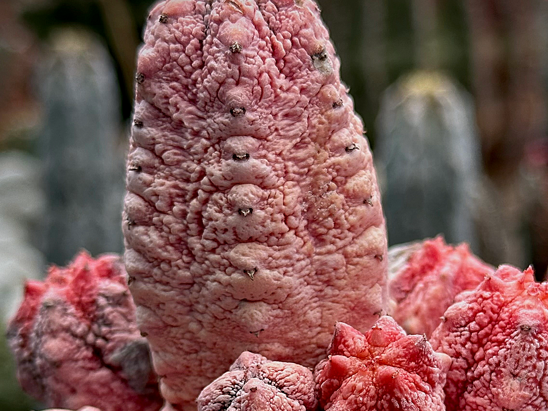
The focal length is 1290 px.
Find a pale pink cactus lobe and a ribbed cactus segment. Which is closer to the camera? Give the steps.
Pale pink cactus lobe: at (246, 184), depth: about 24.2 cm
Ribbed cactus segment: at (79, 149), depth: about 59.7 cm
Comparison: 24.2 < 59.7
Answer: pale pink cactus lobe
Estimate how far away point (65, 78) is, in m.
0.611
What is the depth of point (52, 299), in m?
0.270
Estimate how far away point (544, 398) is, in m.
0.247
